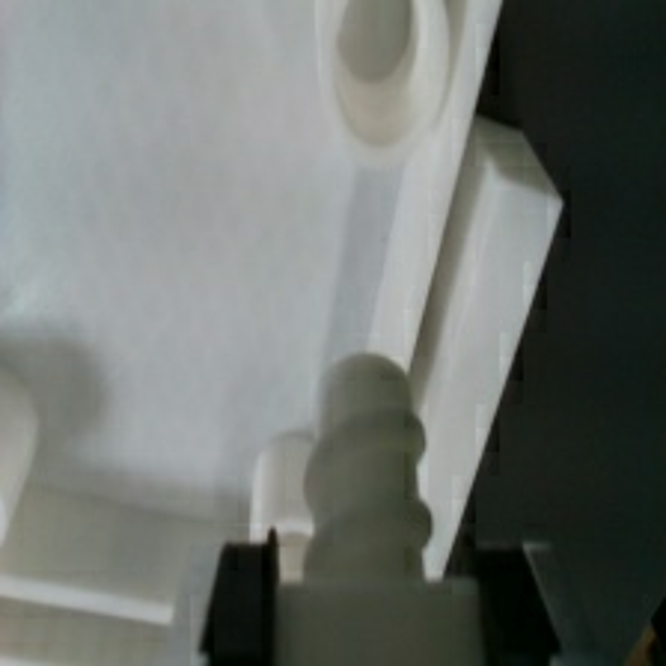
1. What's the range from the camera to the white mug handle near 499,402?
There isn't a white mug handle in this view.
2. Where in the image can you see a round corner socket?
388,60
